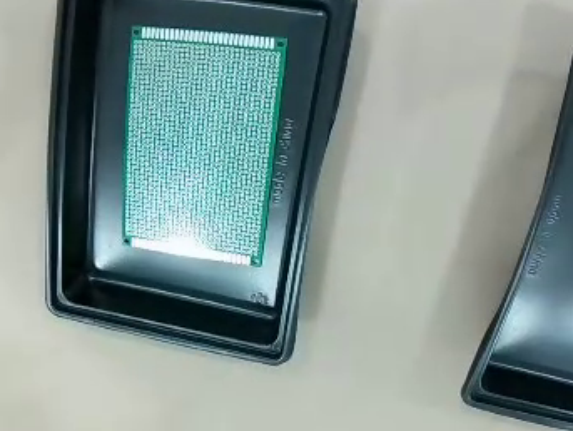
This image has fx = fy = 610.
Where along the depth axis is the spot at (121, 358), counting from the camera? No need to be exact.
35 centimeters
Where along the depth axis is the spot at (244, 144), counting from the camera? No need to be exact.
30 centimeters
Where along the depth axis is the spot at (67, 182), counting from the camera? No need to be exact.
30 centimeters
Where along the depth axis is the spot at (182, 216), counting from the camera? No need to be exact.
32 centimeters
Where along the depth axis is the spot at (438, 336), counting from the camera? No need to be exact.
32 centimeters
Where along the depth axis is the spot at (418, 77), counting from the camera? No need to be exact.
28 centimeters
